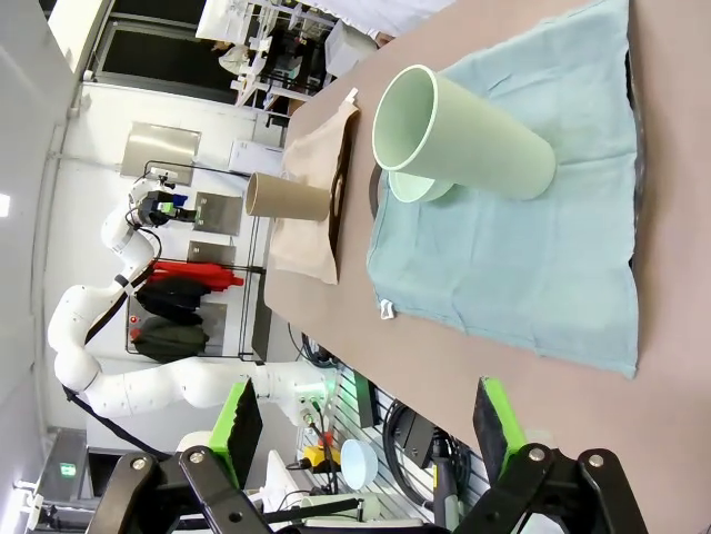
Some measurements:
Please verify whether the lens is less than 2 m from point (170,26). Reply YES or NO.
NO.
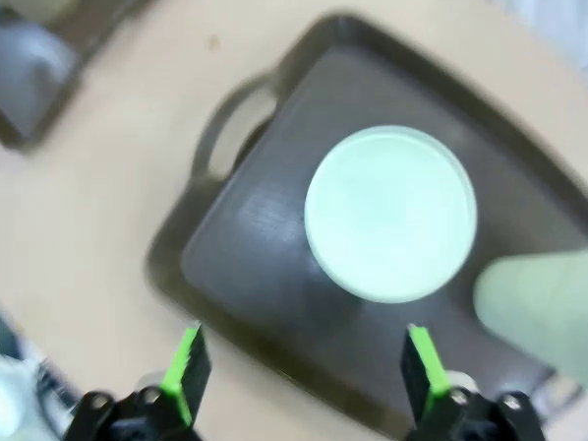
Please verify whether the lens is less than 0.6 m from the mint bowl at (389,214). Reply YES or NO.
YES.
